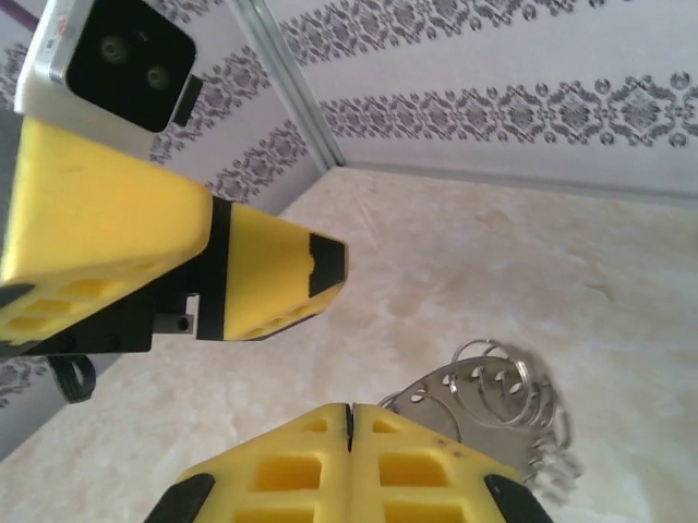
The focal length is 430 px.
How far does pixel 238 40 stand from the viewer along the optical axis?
66.6 centimetres

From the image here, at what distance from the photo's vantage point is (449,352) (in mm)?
378

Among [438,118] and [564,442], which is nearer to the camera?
[564,442]

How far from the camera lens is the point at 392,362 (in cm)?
39.8

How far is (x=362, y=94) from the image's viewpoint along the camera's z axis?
0.644m

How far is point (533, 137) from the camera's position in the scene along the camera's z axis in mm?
486

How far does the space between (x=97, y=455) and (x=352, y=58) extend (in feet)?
1.972

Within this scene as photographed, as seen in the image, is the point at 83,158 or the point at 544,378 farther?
the point at 544,378

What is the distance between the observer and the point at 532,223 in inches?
17.61

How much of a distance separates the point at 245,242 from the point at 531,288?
30.3 centimetres

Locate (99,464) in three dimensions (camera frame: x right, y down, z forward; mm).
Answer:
(-277, 220, 470)

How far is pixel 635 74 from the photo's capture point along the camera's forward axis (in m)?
0.370

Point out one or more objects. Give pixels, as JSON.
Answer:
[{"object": "keyring", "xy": [491, 386]}]

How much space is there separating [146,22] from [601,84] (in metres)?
0.399

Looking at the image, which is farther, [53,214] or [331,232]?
[331,232]

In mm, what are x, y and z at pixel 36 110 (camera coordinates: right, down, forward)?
(-102, -51, 138)

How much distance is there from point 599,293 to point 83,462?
56.6 cm

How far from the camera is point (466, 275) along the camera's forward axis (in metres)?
0.437
